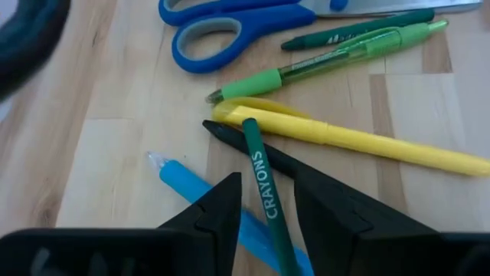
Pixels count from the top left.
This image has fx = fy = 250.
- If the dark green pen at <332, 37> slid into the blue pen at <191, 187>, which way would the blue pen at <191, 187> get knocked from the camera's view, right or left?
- left
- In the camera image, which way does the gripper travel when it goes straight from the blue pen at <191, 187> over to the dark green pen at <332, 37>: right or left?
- right
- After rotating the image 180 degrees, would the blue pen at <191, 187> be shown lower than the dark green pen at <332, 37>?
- no
